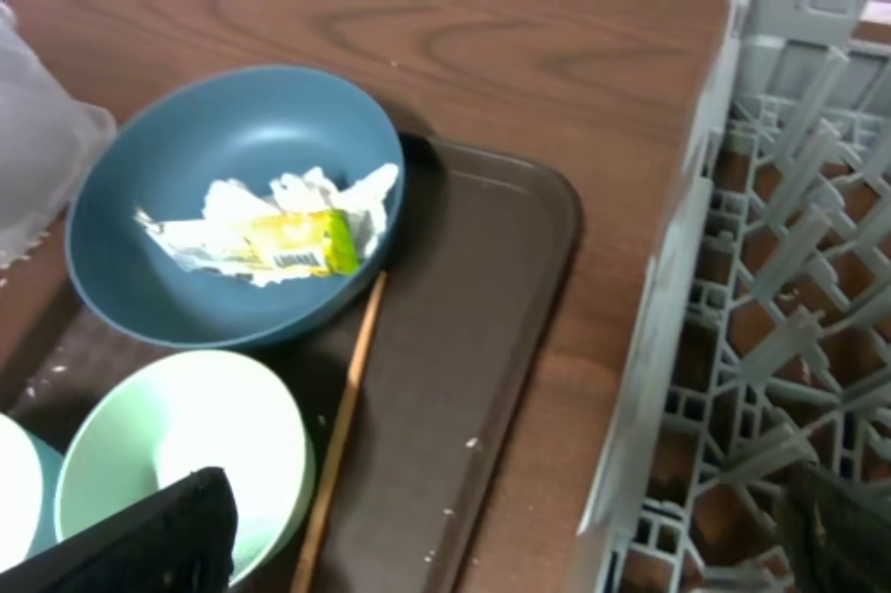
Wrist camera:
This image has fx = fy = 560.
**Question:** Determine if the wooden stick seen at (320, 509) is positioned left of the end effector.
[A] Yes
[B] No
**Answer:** A

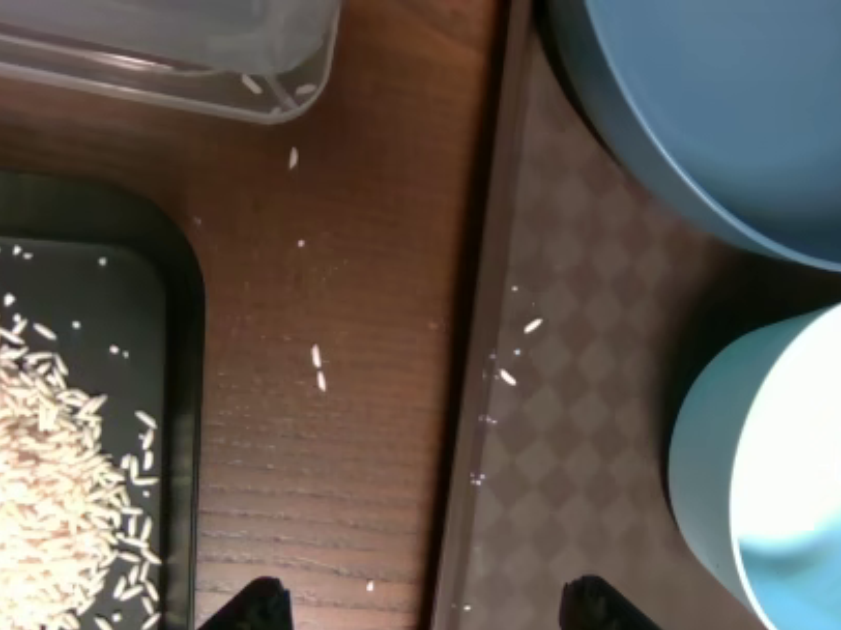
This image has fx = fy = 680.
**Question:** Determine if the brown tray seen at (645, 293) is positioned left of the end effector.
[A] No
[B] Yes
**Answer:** A

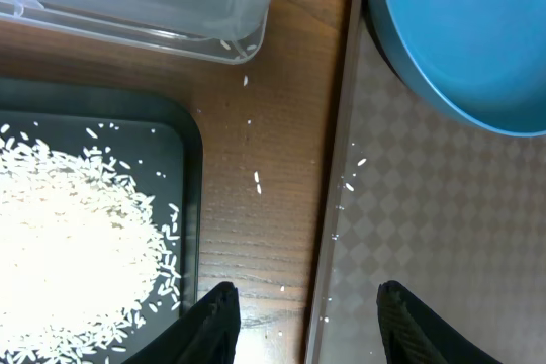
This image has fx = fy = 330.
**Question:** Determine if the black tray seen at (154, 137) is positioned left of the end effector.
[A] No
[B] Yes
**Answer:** B

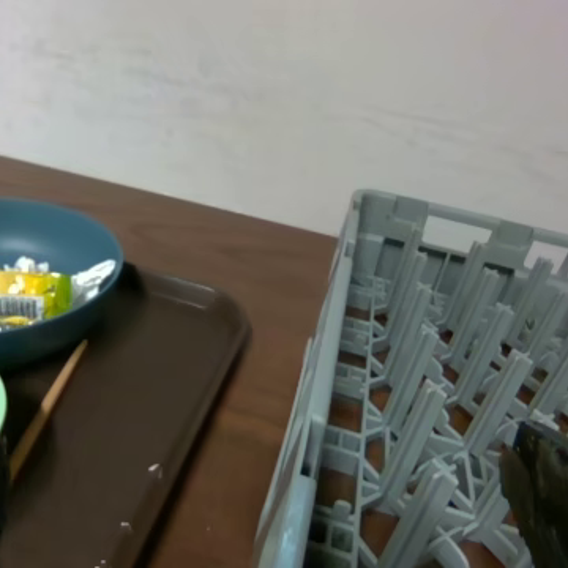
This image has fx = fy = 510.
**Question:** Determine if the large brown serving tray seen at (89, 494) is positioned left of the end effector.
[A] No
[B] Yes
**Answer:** B

